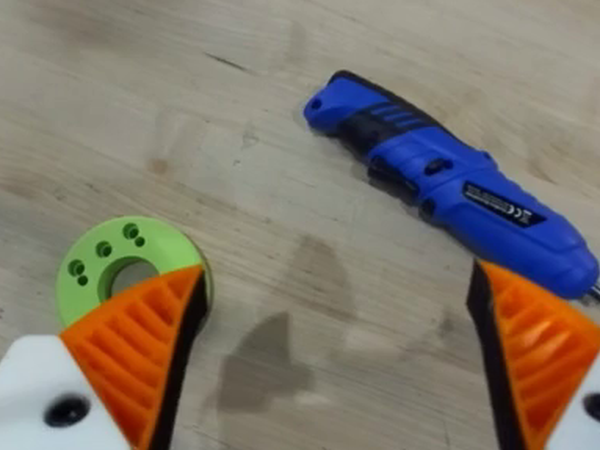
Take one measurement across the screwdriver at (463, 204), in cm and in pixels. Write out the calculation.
True span ≈ 4.4 cm
Edge pixels: (445, 231), (494, 161)
Apparent span = √((494 − 445)² + (231 − 161)²) = 85 px
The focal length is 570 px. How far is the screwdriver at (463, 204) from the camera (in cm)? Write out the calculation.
Distance from the camera = focal length × true span ÷ apparent span = 570 × 4.4 ÷ 85 = 29.5 cm
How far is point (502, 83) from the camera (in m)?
0.353
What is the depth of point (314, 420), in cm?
31.5
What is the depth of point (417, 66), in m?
0.355
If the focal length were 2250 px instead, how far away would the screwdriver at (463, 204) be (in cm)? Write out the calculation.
Distance from the camera = focal length × true span ÷ apparent span = 2250 × 4.4 ÷ 85 = 116.5 cm
